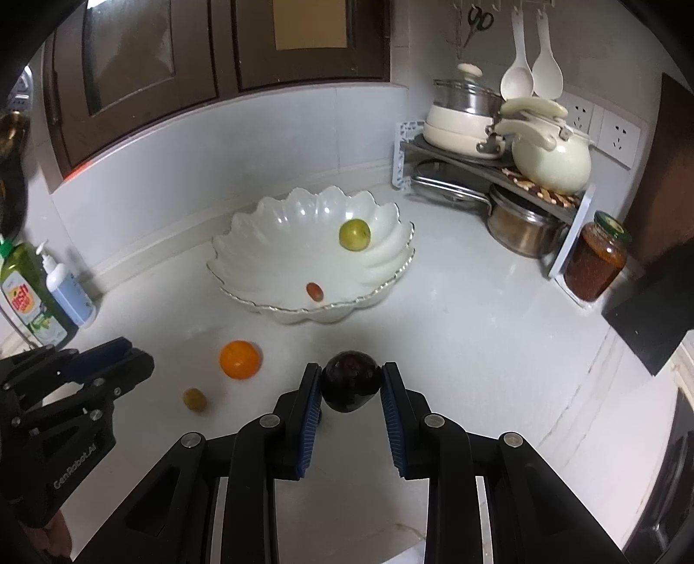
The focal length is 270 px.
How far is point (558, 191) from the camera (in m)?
0.322
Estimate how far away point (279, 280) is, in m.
0.372
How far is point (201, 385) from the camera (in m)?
0.267
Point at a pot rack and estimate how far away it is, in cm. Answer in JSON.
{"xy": [499, 174], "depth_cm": 37.7}
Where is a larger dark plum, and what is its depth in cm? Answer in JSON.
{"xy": [351, 382], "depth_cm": 10.5}
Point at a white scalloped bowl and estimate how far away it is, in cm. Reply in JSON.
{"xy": [260, 230], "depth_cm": 41.4}
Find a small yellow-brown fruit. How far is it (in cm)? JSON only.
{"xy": [194, 398], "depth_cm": 23.6}
